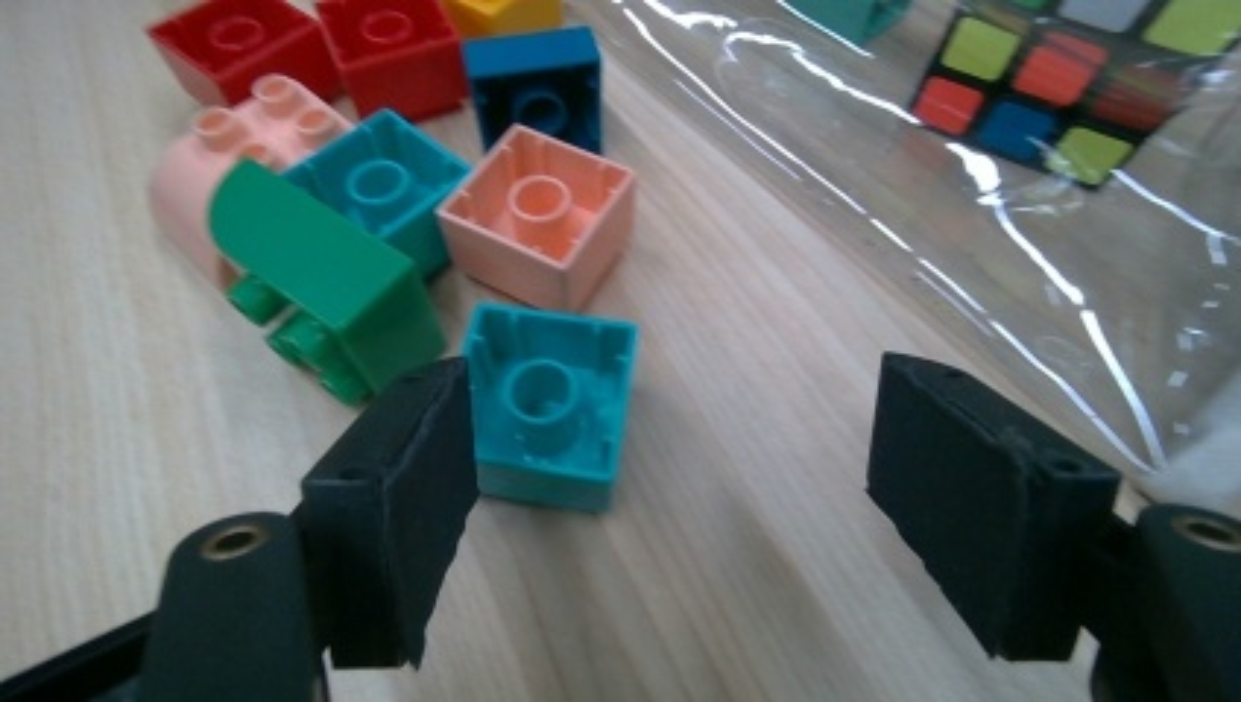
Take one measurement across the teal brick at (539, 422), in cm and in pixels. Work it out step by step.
Actual size ≈ 3.6 cm
Edge pixels: (529, 500), (555, 312)
Size in the image = √((555 - 529)² + (500 - 312)²) = 190 px
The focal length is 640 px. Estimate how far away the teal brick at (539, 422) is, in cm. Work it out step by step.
Distance = focal length × actual size / size in the image = 640 × 3.6 / 190 = 12.1 cm
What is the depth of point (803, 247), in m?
0.162
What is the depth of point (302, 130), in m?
0.147
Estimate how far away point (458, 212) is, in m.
0.138
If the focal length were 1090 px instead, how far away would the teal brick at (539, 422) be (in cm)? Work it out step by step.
Distance = focal length × actual size / size in the image = 1090 × 3.6 / 190 = 20.7 cm
